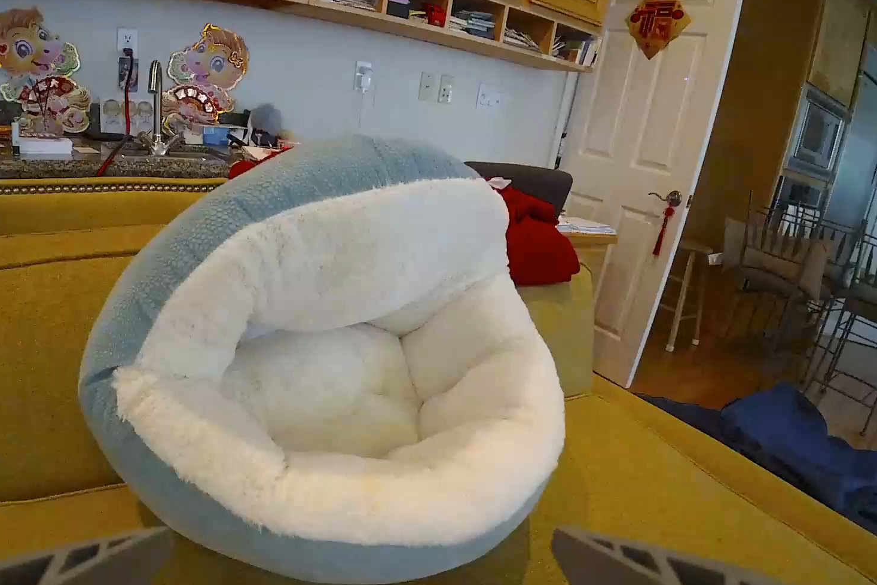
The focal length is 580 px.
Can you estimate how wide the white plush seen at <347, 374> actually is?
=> Roughly 24.4 cm
